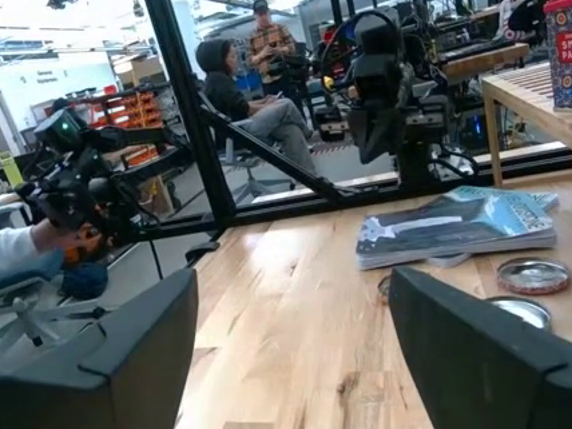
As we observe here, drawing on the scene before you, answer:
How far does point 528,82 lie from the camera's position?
0.514m

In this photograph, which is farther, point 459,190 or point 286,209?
point 286,209

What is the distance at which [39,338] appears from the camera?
7.122 ft

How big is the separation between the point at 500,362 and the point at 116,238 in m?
0.952

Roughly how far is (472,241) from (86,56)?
224.46 inches

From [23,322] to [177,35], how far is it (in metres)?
2.018

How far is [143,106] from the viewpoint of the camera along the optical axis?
16.069 ft

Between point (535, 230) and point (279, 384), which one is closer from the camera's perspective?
point (279, 384)

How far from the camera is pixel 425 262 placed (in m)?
0.519

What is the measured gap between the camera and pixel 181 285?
0.091 meters

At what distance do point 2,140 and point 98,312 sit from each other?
3.468 metres

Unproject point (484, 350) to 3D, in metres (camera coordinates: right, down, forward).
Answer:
(0.033, 0.023, 0.074)

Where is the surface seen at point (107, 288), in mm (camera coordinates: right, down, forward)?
(-1181, 485, 2771)

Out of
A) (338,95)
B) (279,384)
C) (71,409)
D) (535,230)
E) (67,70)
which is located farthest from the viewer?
(67,70)

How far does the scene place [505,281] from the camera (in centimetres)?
43.4

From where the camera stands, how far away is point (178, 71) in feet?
2.486

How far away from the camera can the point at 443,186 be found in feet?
2.423

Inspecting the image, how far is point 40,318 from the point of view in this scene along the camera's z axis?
222.9 centimetres

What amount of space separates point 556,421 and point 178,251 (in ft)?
2.734

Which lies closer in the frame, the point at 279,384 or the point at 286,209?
the point at 279,384

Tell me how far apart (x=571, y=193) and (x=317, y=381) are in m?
0.455

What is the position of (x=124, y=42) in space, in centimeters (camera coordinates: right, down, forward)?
(-201.5, -215.1, 526.9)

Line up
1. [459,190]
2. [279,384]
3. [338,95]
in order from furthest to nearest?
[459,190]
[338,95]
[279,384]
